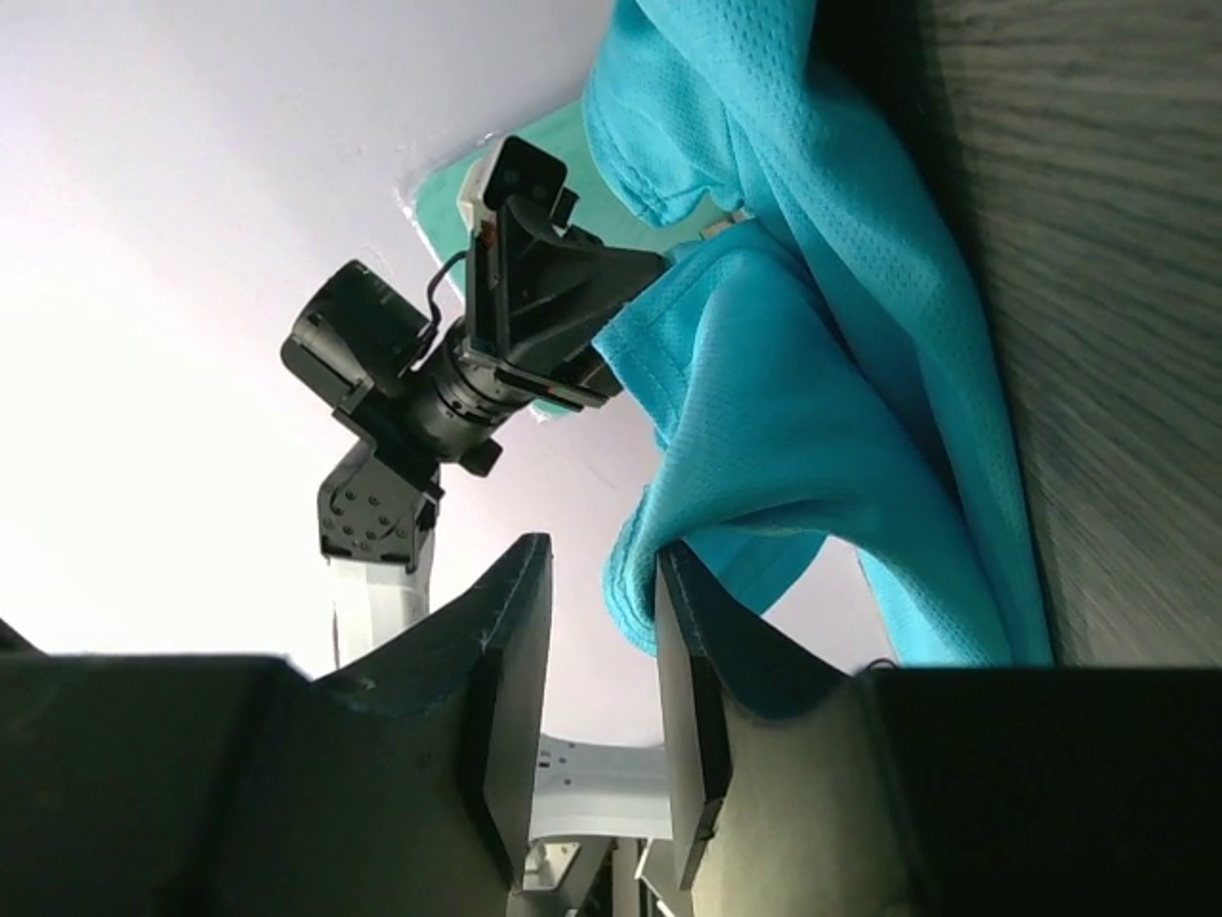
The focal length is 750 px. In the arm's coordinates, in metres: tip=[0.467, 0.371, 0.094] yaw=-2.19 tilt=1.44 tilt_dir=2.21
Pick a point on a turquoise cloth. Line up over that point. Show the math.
Turquoise cloth: pixel (808, 358)
Going straight down, the gripper lands at: (741, 500)
Offset right in the picture ≈ -0.011 m (as if seen from straight overhead; perspective puts the point's pixel right of the landing spot)
Offset up in the picture ≈ -0.026 m (as if seen from straight overhead; perspective puts the point's pixel above the landing spot)
Picture right, in the arm's axes = (cos(yaw), sin(yaw)) = (cos(-2.19), sin(-2.19)) = (-0.580, -0.814)
Picture up, in the arm's axes = (-sin(yaw), cos(yaw)) = (0.814, -0.580)
Move = offset right * picture right + offset up * picture up = -0.011 * (-0.580, -0.814) + (-0.026) * (0.814, -0.580) = (-0.015, 0.024) m
Target = tip + move = (0.467, 0.371) + (-0.015, 0.024) = (0.452, 0.395) m
Length of the move = sqrt((-0.015)^2 + 0.024^2) = 0.028 m
Lined up to begin with (within 0.02 m)? 0.028 >= 0.02, so no
